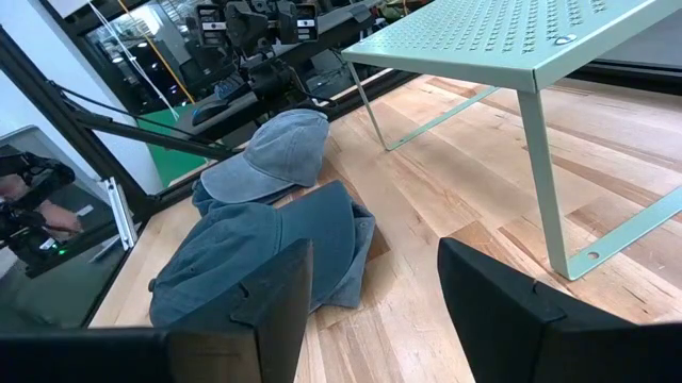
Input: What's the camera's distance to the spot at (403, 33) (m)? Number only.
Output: 0.372
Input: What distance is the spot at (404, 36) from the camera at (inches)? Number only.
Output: 13.9
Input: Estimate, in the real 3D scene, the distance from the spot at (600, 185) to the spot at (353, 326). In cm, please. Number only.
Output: 23.8
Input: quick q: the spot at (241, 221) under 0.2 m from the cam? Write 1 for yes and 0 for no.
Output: 0
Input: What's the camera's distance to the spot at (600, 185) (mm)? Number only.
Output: 288
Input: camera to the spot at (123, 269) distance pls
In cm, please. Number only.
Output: 57.0
